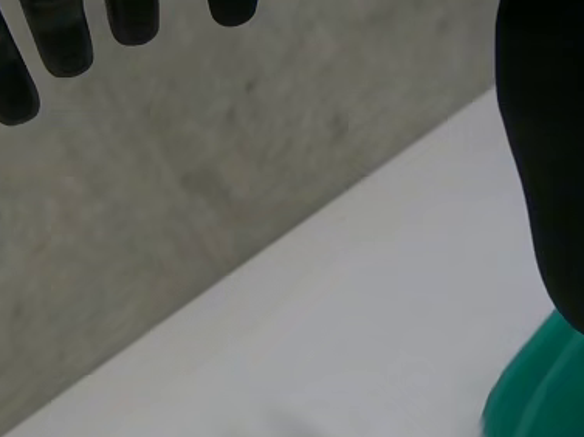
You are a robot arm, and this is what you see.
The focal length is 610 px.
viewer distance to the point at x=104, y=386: 0.576 metres
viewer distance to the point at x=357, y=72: 0.759 metres
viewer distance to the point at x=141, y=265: 0.655 metres
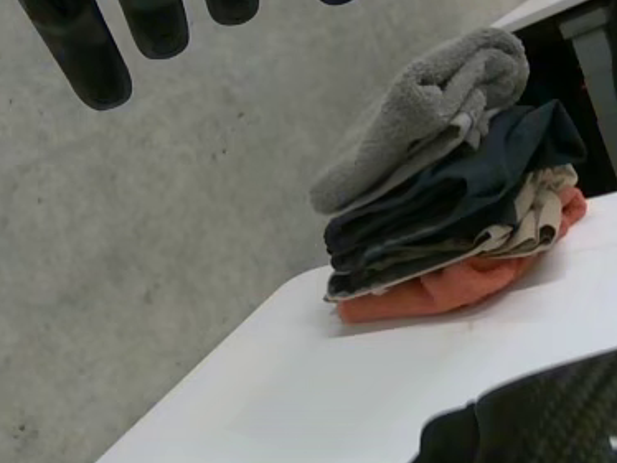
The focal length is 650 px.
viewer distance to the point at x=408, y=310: 0.615 metres
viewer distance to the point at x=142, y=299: 0.782 metres
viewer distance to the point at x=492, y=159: 0.518 metres
